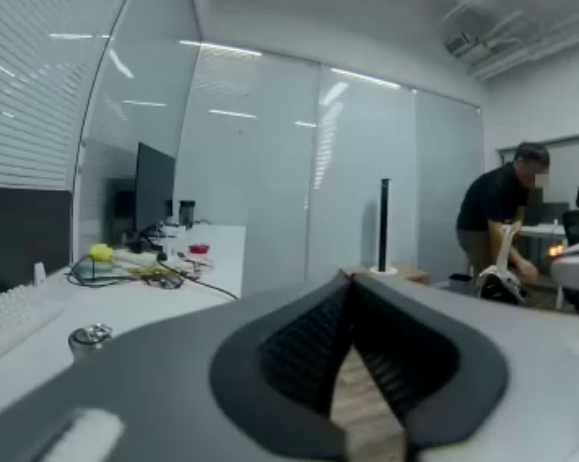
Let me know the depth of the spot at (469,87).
2.52 meters.

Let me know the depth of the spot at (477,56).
2.25 meters.

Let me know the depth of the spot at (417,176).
2.49 meters.

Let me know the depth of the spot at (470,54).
2.26 meters.

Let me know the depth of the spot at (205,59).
1.88 meters.

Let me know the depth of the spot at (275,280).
2.30 meters.

